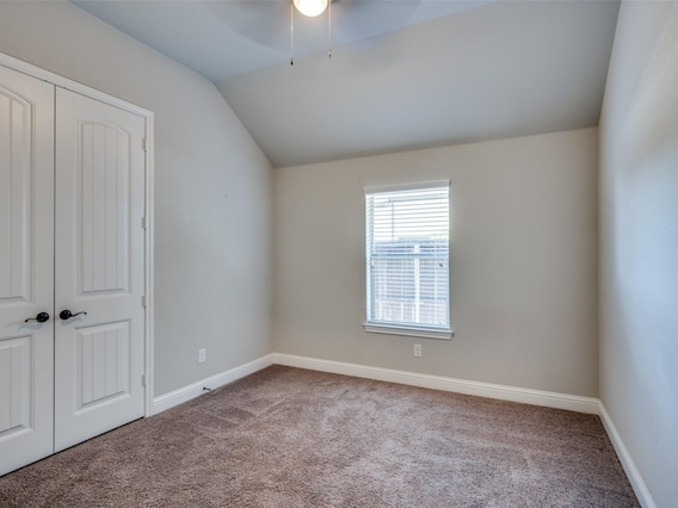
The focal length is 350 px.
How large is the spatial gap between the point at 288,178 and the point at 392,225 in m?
1.42

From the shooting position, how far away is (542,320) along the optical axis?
291cm

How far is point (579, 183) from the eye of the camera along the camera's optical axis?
2.77 meters

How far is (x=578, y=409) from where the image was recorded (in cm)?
276

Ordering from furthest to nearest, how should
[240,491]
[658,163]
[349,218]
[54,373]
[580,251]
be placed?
[349,218] > [580,251] > [54,373] > [240,491] > [658,163]

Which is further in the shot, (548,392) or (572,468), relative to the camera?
(548,392)

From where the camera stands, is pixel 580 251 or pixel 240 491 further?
pixel 580 251

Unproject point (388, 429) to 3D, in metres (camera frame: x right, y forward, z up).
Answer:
(0.38, 2.59, -1.32)

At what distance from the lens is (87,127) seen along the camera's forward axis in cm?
251

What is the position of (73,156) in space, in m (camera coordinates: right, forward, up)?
(-1.78, 2.42, 0.66)

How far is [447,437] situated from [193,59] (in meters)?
3.64

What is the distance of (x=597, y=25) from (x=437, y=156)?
4.80ft

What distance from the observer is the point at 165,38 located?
2743 millimetres

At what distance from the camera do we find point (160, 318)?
297 cm

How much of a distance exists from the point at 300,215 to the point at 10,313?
2573 millimetres

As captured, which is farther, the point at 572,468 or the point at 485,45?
the point at 485,45

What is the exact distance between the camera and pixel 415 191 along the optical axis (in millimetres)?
3446

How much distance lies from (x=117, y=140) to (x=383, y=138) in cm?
225

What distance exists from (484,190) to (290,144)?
2082mm

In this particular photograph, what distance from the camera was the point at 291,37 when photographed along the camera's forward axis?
268cm

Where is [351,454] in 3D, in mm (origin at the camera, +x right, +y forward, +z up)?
(87, 2268, -1318)

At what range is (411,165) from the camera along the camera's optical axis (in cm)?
346

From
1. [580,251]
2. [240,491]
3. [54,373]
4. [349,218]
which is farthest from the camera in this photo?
[349,218]
